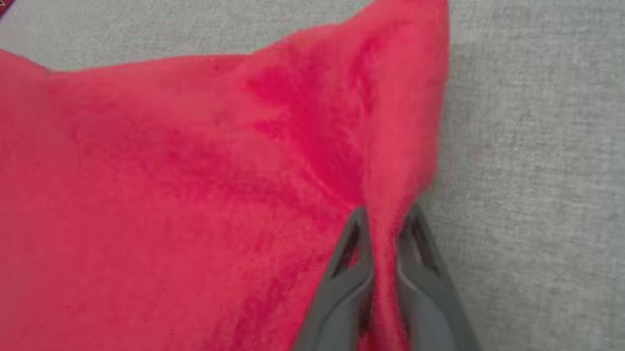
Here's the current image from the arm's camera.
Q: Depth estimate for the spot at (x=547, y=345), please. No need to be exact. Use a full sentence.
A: The range from the camera to the spot at (x=547, y=345) is 0.09 meters.
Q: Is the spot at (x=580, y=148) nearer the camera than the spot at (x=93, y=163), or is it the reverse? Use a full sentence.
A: Comparing the spot at (x=580, y=148) and the spot at (x=93, y=163), the smaller distance from the camera belongs to the spot at (x=580, y=148).
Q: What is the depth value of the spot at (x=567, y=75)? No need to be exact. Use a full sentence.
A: In camera coordinates, the spot at (x=567, y=75) has a depth of 0.10 meters.
